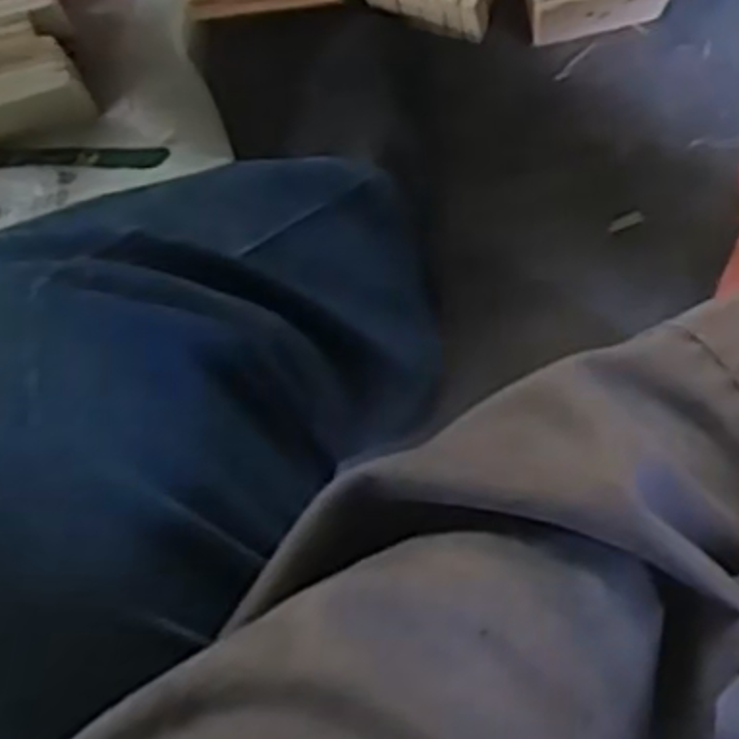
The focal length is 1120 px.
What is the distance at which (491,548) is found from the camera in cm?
31.3

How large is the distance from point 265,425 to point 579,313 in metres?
0.42

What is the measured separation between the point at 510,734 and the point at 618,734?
0.144 feet

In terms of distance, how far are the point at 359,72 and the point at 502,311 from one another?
182 mm

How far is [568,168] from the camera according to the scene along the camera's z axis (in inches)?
30.01

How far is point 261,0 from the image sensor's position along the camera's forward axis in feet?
2.32

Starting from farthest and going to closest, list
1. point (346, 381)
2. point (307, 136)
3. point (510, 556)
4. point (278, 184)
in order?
point (307, 136)
point (278, 184)
point (346, 381)
point (510, 556)

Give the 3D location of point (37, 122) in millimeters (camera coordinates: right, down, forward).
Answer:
(-219, -164, 750)

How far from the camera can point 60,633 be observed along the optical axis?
0.941 ft

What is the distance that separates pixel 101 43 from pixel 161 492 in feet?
1.87

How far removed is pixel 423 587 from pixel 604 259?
1.628 feet

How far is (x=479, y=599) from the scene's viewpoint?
0.985 ft

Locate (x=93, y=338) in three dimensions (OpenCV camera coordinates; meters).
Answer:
(-0.074, -0.009, 0.312)

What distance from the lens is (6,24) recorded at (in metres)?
0.72

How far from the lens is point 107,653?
0.30 metres

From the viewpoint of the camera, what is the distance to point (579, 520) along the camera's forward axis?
0.31 metres

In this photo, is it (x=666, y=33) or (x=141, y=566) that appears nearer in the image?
(x=141, y=566)

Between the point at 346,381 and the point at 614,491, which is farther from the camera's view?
the point at 346,381

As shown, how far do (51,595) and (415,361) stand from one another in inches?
12.83

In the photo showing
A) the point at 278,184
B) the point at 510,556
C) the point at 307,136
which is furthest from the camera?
the point at 307,136

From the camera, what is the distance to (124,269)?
0.39m

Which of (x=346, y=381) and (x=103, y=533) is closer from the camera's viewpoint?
(x=103, y=533)

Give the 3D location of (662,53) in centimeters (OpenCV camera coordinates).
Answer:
(20.4, -22.0, 75.1)
